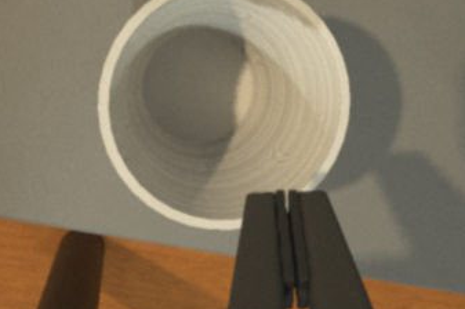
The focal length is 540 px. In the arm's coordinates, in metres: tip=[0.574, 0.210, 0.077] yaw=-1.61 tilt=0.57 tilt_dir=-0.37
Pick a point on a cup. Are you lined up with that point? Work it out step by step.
Cup: at (222, 98)
Where the gripper would land: (212, 132)
Error right in the image ≈ 0.005 m
Error up in the image ≈ 0.016 m
Image right, in the arm's axes = (cos(yaw), sin(yaw)) = (cos(-1.61), sin(-1.61)) = (-0.039, -0.999)
Image up, in the arm's axes = (-sin(yaw), cos(yaw)) = (0.999, -0.039)
Move = error right × image right + error up × image up = 0.005 × (-0.039, -0.999) + 0.016 × (0.999, -0.039) = (0.016, -0.006) m
Goal = tip + move = (0.574, 0.210) + (0.016, -0.006) = (0.590, 0.204) m
Distance to move = √(0.016² + (-0.006)²) = 0.017 m
Lined up (within 0.02 m)? 0.017 < 0.02, so yes
